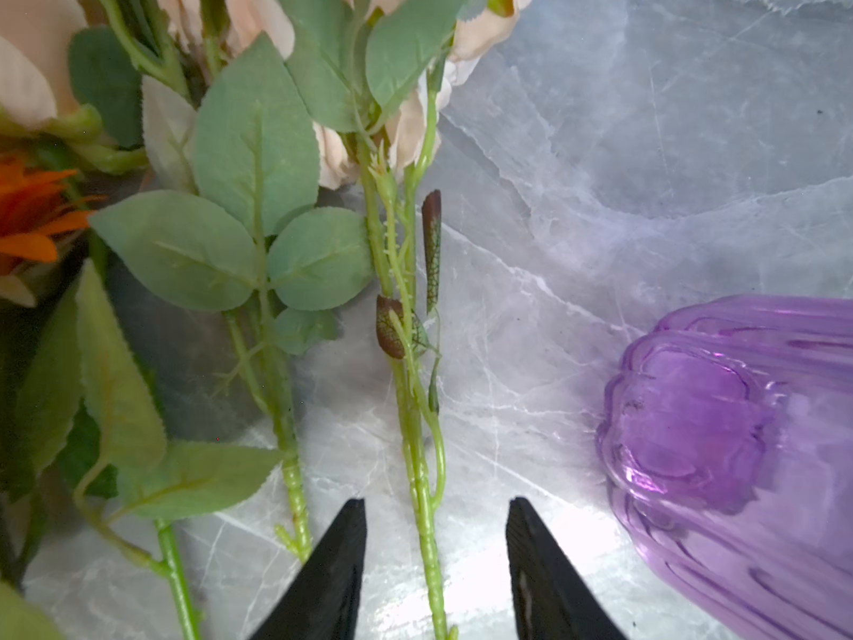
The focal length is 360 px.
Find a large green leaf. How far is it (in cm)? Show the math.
Location: (185, 247)
Edge pixels: (141, 281), (223, 209)
Apparent size = sqrt((223 - 141)^2 + (281 - 209)^2) = 109 px
Physical size: about 3.1 cm
Distance from the camera = focal length * physical size / apparent size = 360 * 3.1 / 109 = 10.2 cm
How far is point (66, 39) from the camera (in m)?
0.101
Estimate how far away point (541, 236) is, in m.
0.154
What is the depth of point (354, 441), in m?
0.144
